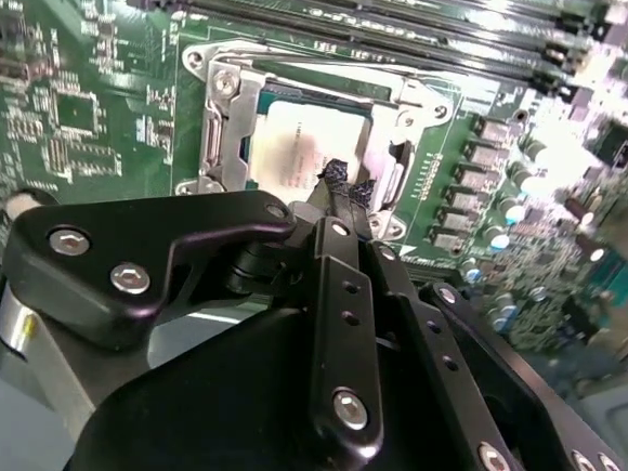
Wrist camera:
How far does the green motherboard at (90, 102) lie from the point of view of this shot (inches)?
6.4 inches

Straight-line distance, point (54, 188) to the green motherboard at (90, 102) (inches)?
1.8 inches

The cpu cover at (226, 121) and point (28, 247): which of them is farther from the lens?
the cpu cover at (226, 121)

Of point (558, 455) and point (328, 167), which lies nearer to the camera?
point (558, 455)

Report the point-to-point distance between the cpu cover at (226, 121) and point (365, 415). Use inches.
5.1 inches

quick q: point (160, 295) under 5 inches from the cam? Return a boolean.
true

